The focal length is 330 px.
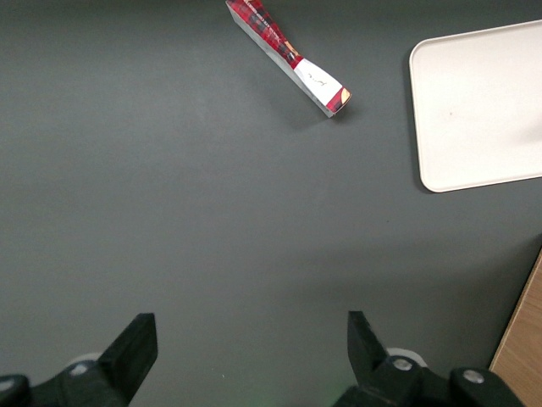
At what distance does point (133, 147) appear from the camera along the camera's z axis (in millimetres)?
601

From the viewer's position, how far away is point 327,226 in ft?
2.02

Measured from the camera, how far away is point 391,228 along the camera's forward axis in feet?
2.02

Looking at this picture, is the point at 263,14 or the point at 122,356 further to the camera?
the point at 263,14

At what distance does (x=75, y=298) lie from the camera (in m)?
0.64

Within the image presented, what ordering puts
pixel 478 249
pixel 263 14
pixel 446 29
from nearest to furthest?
pixel 263 14 < pixel 446 29 < pixel 478 249

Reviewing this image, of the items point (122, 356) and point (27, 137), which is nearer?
point (122, 356)

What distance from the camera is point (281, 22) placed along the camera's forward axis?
1.867 ft

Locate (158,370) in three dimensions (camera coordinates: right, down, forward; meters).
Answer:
(-0.232, 0.328, 0.662)

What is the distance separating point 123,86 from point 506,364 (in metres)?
0.86

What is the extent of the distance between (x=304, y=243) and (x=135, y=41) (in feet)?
1.55

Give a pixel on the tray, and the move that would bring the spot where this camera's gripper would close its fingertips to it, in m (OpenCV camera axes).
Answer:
[473,111], offset (0.371, -0.225, 0.421)

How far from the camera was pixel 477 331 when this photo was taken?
25.18 inches

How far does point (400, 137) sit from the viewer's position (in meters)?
0.59

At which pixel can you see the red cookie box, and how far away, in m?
(288, 55), 0.514 m

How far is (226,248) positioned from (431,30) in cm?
53.3

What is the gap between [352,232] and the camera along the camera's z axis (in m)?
0.62

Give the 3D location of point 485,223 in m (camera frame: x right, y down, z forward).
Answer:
(0.397, 0.029, 0.611)

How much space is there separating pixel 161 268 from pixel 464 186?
0.59 m
